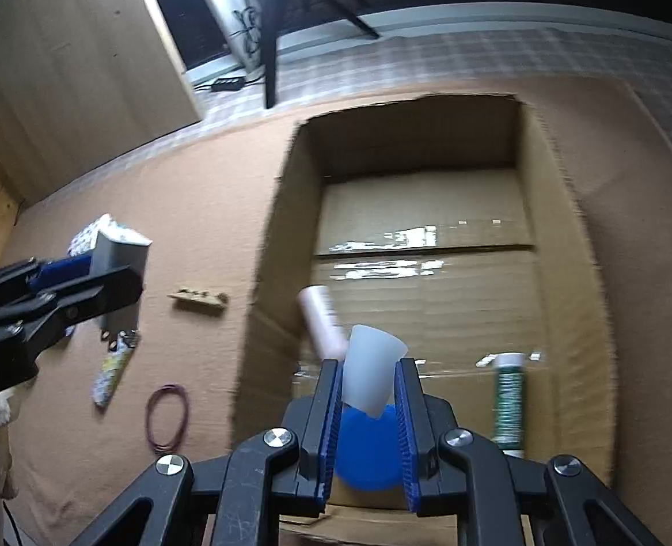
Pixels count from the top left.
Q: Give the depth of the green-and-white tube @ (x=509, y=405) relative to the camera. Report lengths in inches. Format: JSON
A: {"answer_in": 6.1}
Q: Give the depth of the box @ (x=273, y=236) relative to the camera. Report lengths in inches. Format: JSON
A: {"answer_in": 8.2}
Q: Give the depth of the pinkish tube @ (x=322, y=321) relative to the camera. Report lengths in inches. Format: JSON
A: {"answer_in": 8.3}
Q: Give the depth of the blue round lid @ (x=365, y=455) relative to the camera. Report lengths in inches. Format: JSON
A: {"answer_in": 6.6}
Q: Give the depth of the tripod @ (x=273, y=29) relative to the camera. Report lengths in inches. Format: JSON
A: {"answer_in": 13.4}
